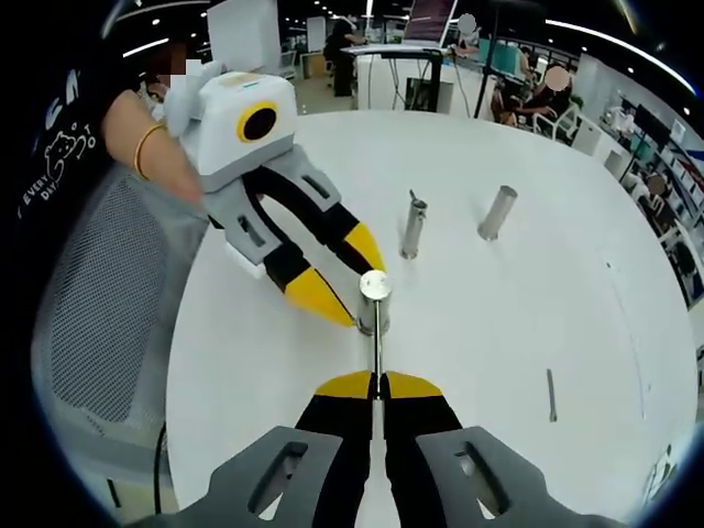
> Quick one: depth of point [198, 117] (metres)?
0.087 metres or so.
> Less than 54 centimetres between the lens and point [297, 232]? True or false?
True
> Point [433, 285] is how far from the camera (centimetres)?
I'd estimate 20.6 centimetres.
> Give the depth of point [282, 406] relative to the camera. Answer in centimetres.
It's about 14.7 centimetres away.
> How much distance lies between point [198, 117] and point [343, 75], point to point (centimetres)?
About 388.2 centimetres.
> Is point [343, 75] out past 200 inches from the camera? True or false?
False
